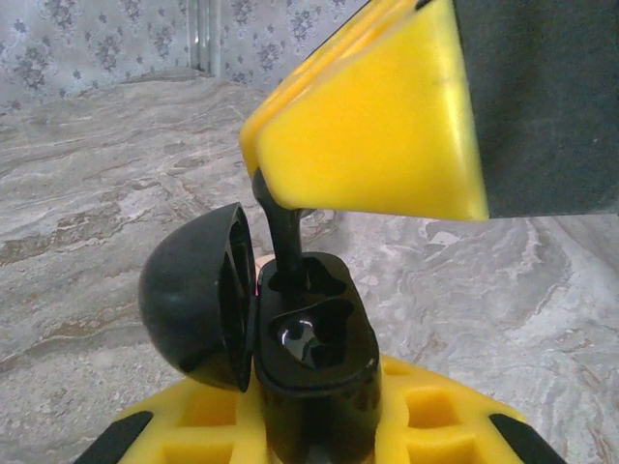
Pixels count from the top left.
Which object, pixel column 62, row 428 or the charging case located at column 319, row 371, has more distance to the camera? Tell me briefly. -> Pixel column 62, row 428 is more distant.
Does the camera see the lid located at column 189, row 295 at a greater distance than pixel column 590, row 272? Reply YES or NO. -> NO.
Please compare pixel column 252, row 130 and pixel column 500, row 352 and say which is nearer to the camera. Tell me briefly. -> Pixel column 252, row 130, I think.
